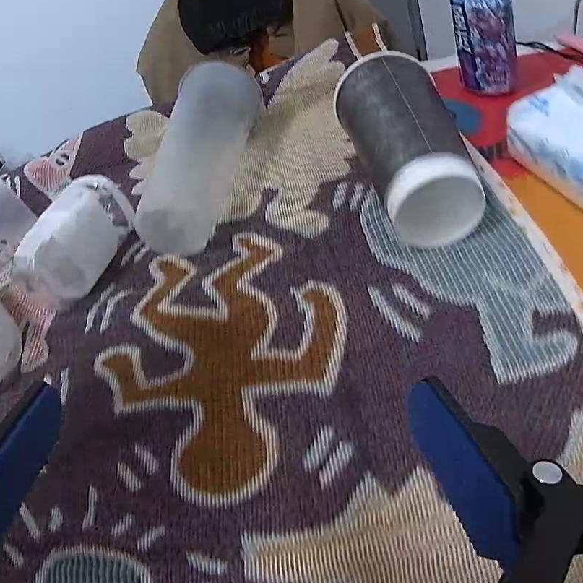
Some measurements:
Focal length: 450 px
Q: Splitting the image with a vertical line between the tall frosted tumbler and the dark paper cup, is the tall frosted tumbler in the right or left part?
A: Left.
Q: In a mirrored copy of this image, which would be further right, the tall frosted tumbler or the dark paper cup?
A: The tall frosted tumbler.
